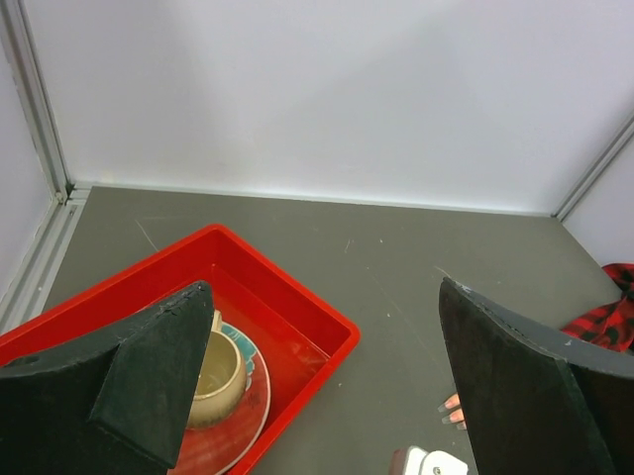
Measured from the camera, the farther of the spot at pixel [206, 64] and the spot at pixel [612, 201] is the spot at pixel [612, 201].
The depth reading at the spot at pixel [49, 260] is 60 cm.
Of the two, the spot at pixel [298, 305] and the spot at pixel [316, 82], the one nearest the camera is the spot at pixel [298, 305].
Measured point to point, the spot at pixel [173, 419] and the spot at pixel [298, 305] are 45 cm apart.
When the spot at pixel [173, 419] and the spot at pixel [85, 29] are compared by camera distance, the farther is the spot at pixel [85, 29].
